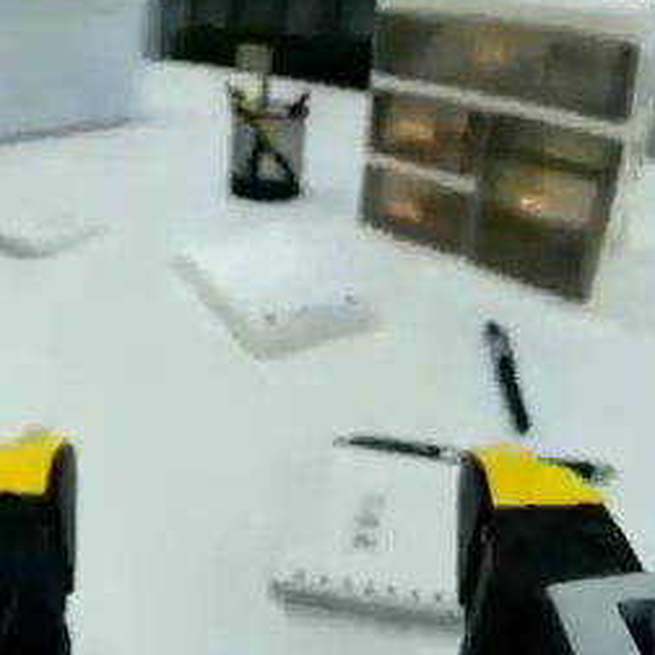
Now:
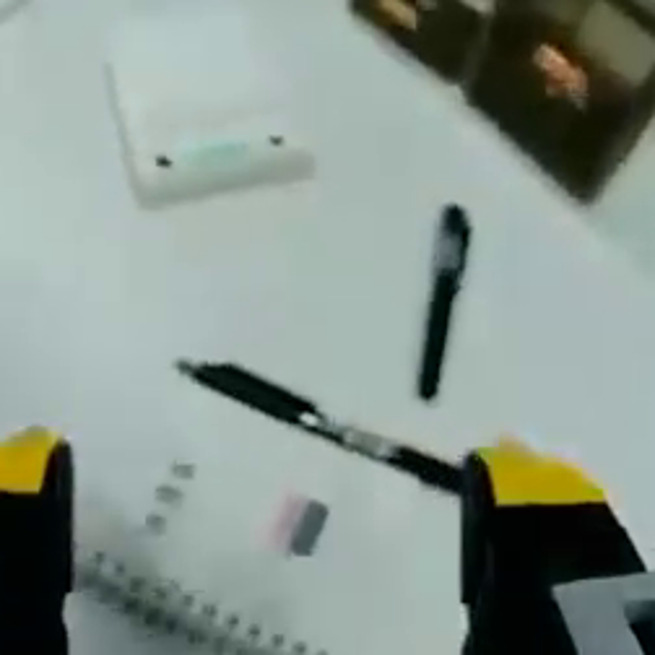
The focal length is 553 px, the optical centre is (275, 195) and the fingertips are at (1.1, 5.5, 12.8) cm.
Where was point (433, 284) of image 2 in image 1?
[495, 368]
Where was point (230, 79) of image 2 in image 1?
[295, 268]
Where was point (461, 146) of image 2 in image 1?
[481, 289]
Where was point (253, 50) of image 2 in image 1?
[304, 249]
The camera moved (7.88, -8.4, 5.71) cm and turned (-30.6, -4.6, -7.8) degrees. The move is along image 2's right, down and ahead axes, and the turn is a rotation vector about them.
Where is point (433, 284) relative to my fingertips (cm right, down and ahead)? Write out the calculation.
In image 1: (495, 368)
Lens distortion: too large to triangulate
Depth ≈ 25.2 cm
Right of the camera ≈ 7.5 cm
Down from the camera ≈ 4.2 cm
Offset = (right, down, depth) − fingertips = (7.5, 4.2, 25.2) − (1.1, 5.5, 12.8) = (6.4, -1.3, 12.4) cm
Is that point where the fingertips would close? no
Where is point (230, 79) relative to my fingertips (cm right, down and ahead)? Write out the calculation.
In image 1: (295, 268)
Lens distortion: small
With the camera's turn undone = (295, 268) rotated by (30.6, 4.6, 7.8) degrees = (355, -35)
Shift in x = 355 − 230 = 125 px
Pixels from centre = 355 − 275 = 80 px
Depth = (focal length × move right − pixels from centre × move ahead) ÷ shift = (553 × 7.88 − 80 × 5.71) ÷ 125 = (4357.64 − 456.8) ÷ 125 = 3900.84 ÷ 125 = 31.2 cm
Right of the camera ≈ -2.6 cm
Down from the camera ≈ -6.7 cm
Offset = (right, down, depth) − fingertips = (-2.6, -6.7, 31.2) − (1.1, 5.5, 12.8) = (-3.7, -12.2, 18.4) cm
Is that point where the fingertips would close? no
